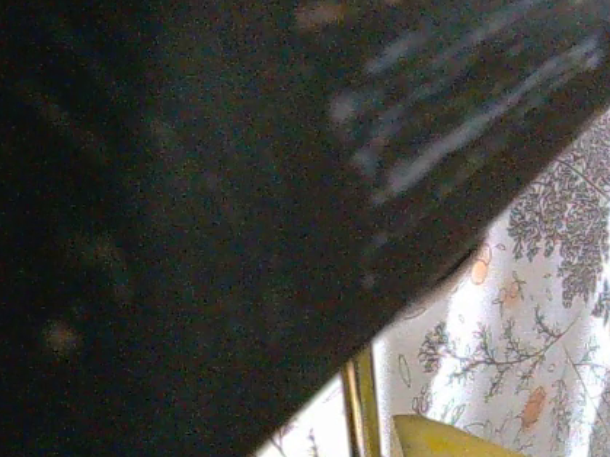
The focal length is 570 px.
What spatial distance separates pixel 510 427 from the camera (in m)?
0.239

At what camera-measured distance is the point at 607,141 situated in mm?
265

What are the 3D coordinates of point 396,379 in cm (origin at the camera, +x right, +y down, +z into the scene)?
(2.9, 4.7, 17.7)

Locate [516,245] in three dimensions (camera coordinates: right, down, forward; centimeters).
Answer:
(8.1, 0.6, 21.8)

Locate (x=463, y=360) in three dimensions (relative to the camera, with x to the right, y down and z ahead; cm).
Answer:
(5.7, 4.7, 20.4)

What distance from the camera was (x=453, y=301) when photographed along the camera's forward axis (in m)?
0.193

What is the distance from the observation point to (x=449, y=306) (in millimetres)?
192

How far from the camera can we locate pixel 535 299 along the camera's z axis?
0.237 meters

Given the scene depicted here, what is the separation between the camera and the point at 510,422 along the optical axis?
0.238 metres

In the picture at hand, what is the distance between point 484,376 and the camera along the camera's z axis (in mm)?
216

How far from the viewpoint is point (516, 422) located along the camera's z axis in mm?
243

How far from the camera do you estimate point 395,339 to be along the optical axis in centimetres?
17.3
